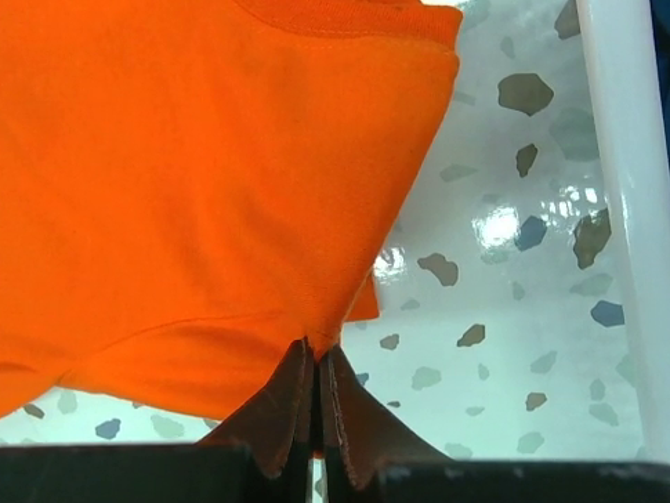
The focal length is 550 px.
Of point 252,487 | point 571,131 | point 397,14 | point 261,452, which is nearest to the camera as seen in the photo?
point 252,487

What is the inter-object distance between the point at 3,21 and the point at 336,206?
161mm

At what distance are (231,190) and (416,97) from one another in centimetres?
7.9

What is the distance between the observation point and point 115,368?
24.8 centimetres

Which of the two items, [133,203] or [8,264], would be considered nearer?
[133,203]

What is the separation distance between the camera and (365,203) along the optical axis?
0.196 meters

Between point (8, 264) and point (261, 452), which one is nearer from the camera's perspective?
point (261, 452)

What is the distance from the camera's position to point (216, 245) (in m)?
0.223

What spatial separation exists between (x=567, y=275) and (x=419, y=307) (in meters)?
0.066

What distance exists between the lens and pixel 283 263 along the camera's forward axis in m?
0.211

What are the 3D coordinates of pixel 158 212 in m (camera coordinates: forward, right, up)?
(0.229, -0.075, 0.017)

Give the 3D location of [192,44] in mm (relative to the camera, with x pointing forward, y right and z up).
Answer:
(212, -55, 79)

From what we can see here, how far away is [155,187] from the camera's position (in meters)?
0.227

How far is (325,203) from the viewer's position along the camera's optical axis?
0.199 meters

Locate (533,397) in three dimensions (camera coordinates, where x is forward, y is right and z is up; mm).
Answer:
(256, 95, -69)

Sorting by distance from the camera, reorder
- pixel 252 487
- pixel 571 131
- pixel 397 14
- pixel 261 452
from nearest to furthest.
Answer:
pixel 252 487, pixel 261 452, pixel 397 14, pixel 571 131

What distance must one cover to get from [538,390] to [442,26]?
0.548 ft

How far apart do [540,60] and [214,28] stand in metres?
0.126

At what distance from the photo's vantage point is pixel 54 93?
0.745 ft

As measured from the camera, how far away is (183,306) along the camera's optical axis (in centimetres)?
23.4

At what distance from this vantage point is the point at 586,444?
0.850 feet

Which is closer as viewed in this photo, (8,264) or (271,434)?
(271,434)

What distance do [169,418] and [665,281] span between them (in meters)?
0.250
